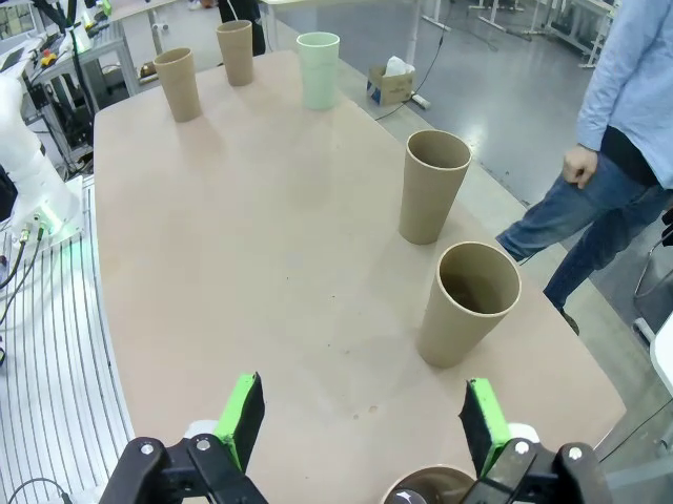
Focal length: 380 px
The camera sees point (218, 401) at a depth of 17in.
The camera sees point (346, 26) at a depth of 133in.
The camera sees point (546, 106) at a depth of 100in.
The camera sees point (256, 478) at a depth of 15in.
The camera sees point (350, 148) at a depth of 28in.
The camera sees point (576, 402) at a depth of 16in.
